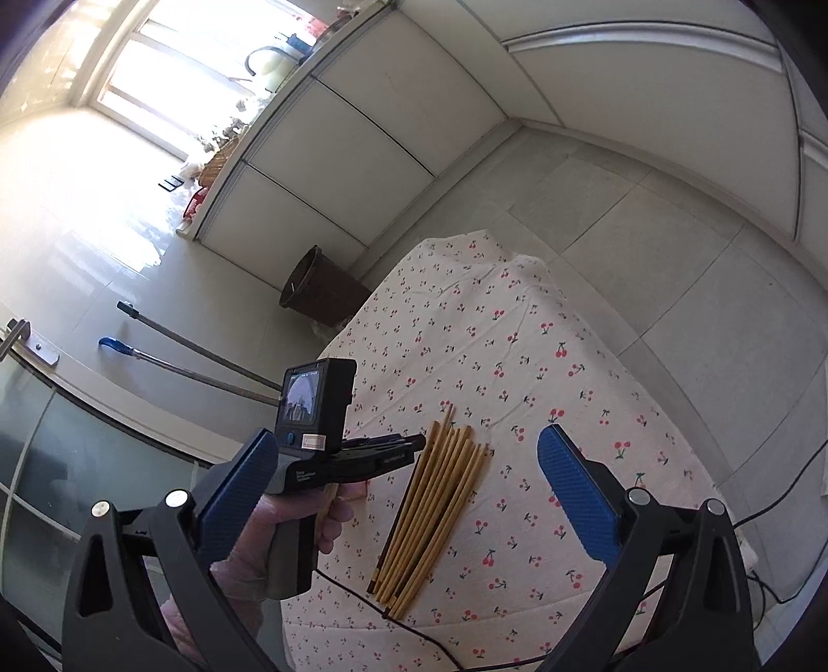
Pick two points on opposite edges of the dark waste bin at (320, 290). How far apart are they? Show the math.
Real size: about 21.9 cm
Opposite edges: (304, 314), (343, 269)
Apparent size = sqrt((343 - 304)^2 + (314 - 269)^2) = 60 px
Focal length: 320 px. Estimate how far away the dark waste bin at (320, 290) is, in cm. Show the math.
Depth = focal length * real size / apparent size = 320 * 21.9 / 60 = 116.8 cm
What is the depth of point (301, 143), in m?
0.94
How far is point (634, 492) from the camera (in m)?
0.06
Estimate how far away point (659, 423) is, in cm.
20.6
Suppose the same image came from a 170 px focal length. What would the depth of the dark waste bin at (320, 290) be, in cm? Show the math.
Depth = focal length * real size / apparent size = 170 * 21.9 / 60 = 62.0 cm
